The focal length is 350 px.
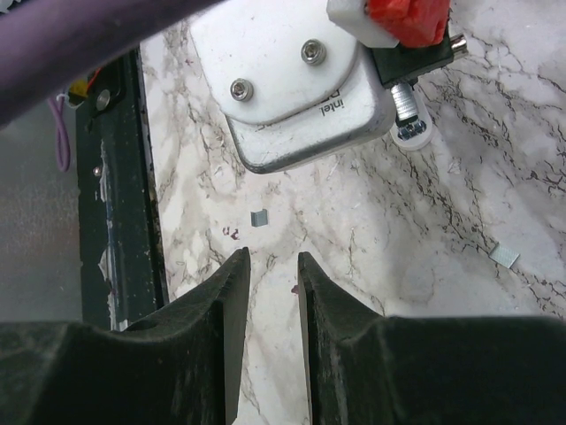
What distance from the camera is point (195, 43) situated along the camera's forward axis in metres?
0.089

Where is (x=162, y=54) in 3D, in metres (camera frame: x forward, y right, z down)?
(0.428, -0.154, -0.200)

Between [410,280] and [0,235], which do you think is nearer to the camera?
[410,280]

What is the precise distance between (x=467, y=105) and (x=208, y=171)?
0.231m

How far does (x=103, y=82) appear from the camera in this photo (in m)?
0.475

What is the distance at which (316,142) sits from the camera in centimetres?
8.6

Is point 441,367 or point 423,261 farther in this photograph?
point 423,261

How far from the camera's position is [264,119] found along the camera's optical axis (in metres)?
0.086

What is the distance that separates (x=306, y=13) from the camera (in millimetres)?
77

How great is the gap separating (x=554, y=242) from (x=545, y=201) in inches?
0.92

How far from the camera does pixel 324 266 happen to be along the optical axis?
0.259 meters

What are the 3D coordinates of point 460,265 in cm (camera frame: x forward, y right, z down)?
(21.2, 10.7, 3.1)

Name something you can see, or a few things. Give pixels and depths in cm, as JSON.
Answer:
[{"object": "black table rail", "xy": [116, 177], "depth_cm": 42.3}]

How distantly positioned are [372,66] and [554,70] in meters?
0.196

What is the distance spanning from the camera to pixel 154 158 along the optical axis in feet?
1.290

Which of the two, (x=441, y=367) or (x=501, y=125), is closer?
(x=441, y=367)

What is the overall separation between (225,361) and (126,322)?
1.037 feet

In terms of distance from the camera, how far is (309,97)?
8.1cm
